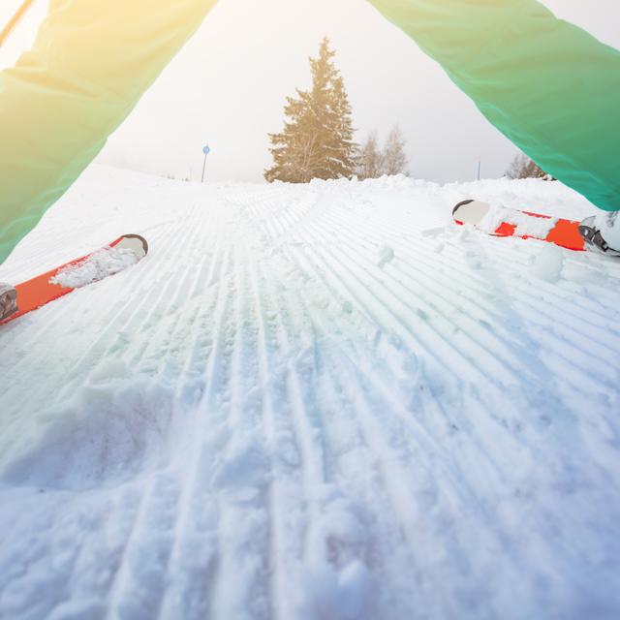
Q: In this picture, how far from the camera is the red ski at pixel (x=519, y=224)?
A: About 126.3 cm
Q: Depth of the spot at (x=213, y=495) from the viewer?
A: About 50.0 cm
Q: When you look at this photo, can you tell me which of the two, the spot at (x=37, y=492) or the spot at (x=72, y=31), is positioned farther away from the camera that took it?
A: The spot at (x=72, y=31)
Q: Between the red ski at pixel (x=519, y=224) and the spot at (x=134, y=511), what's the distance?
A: About 134.0 cm
